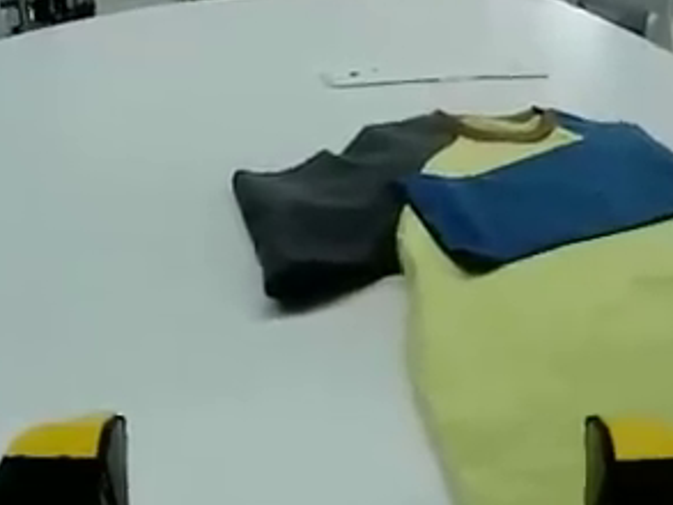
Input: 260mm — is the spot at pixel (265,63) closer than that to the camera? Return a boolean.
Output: False
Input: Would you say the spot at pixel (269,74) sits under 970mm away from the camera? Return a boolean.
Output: True
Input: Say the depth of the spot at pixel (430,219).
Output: Approximately 314mm.
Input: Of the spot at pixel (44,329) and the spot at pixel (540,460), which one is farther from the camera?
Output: The spot at pixel (44,329).
